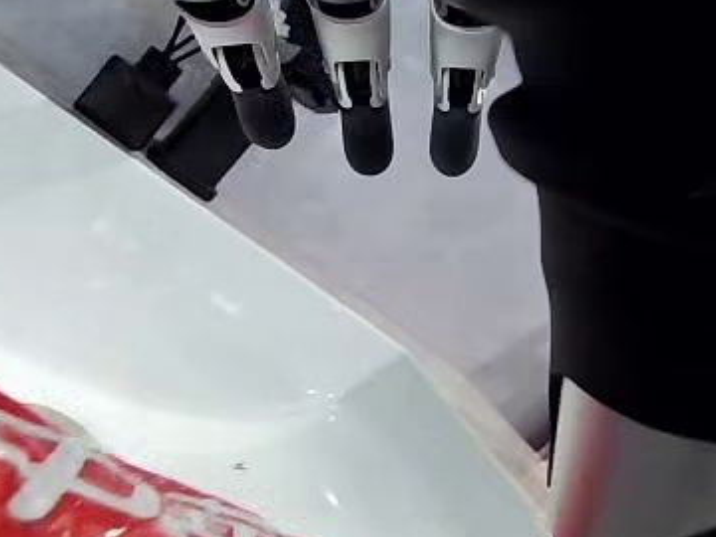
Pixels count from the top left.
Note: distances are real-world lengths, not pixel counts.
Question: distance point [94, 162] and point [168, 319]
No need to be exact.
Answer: 10 centimetres.

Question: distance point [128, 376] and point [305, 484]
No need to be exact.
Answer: 12 centimetres.

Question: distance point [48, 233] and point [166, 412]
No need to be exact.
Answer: 12 centimetres.

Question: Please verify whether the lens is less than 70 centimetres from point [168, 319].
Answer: Yes.

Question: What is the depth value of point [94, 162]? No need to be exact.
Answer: 37 centimetres.

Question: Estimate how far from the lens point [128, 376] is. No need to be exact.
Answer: 38 centimetres.

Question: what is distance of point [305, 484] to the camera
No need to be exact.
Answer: 39 centimetres.

